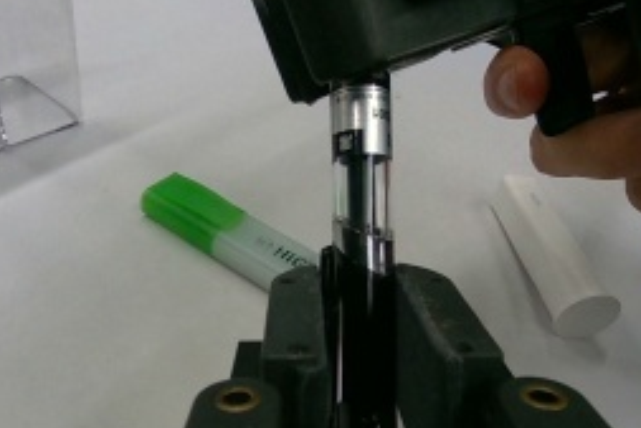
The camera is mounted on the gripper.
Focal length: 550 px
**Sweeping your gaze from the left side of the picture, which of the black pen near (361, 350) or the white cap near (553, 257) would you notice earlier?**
the black pen

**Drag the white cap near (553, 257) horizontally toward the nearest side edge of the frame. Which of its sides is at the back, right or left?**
left

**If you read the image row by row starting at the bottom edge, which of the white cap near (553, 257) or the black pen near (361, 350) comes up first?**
the black pen

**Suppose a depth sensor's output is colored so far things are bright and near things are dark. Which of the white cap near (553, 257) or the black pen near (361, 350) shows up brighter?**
the white cap

